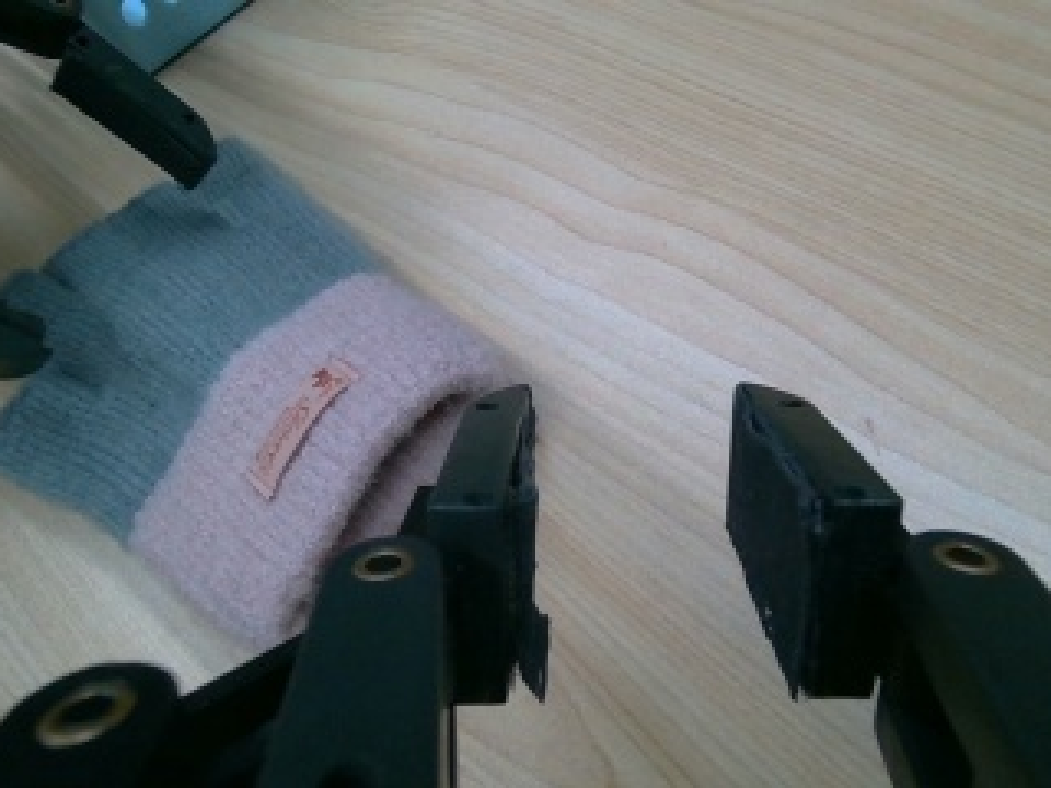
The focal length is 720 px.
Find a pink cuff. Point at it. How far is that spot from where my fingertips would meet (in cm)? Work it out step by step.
Where the fingertips would meet: at (630, 435), depth ≈ 11.2 cm
Pink cuff: at (244, 546), depth ≈ 14.9 cm
Forward = object depth − fingertip depth = 14.9 − 11.2 = 3.7 cm
Right of the fingertips ≈ -7.8 cm
Down from the fingertips ≈ 2.5 cm
Distance = √(forward² + right² + down²) = √(3.7² + (-7.8)² + 2.5²) = 9.0 cm
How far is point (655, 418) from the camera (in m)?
0.182
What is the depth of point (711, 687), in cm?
15.2
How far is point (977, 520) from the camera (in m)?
0.162
